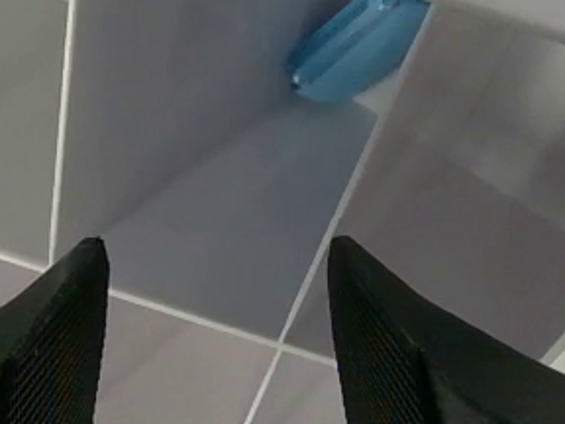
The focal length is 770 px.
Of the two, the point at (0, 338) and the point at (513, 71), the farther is the point at (513, 71).
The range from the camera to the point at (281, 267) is 18.8 centimetres.
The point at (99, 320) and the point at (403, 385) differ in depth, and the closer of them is the point at (403, 385).
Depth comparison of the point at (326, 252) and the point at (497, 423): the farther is the point at (326, 252).
